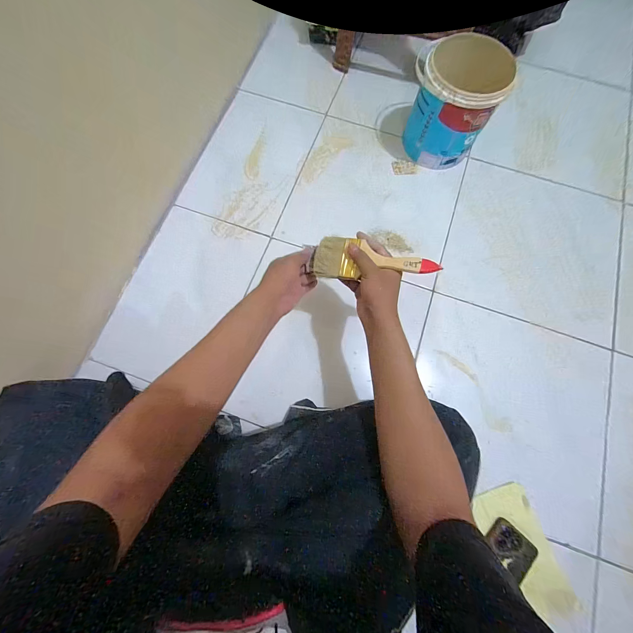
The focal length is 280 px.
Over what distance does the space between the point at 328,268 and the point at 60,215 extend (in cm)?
48.5

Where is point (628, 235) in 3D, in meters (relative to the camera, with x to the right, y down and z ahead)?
(0.758, -0.197, 0.669)

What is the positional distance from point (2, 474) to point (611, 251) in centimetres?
120.7

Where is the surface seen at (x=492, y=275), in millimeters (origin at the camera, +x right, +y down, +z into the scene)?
(415, -97, 648)

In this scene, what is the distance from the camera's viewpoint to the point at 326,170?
70.6 cm

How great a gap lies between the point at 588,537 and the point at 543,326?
408mm

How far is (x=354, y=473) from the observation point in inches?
15.08

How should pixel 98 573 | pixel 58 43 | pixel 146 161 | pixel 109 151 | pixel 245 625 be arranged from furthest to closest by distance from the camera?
pixel 146 161 → pixel 109 151 → pixel 58 43 → pixel 245 625 → pixel 98 573

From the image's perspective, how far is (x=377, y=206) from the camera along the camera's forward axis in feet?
2.242

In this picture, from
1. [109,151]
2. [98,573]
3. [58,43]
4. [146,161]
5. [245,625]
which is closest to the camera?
[98,573]

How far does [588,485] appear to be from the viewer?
0.531m

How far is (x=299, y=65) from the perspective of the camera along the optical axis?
78.5 centimetres

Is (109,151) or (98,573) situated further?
(109,151)

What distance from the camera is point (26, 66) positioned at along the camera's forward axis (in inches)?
15.88

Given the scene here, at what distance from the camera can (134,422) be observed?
0.889 feet

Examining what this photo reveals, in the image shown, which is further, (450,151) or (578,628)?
(450,151)

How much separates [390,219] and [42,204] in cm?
67.2

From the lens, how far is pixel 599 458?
1.779ft

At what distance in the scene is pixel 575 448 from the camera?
0.552 metres

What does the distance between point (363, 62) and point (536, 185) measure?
575 mm

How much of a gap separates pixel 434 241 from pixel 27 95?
770 millimetres

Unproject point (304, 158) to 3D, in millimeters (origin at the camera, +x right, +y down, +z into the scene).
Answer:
(-31, -408, 709)

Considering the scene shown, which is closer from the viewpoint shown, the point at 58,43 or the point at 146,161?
the point at 58,43
